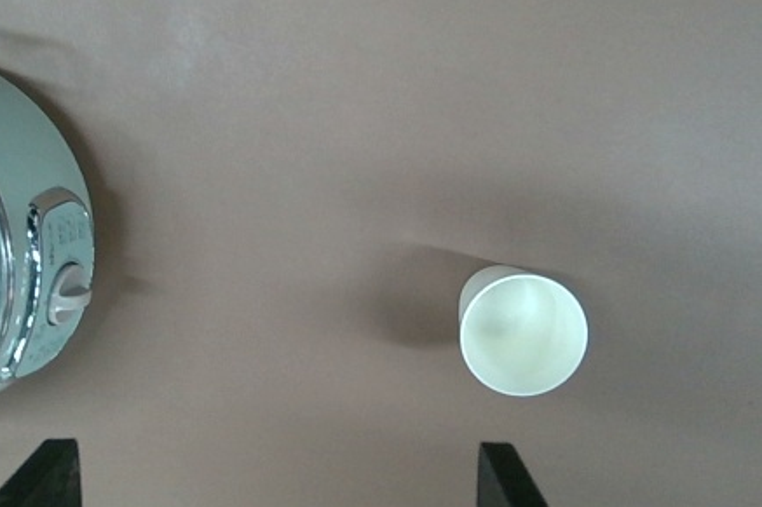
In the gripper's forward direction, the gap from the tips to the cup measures 31.3 cm.
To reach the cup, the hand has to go right.
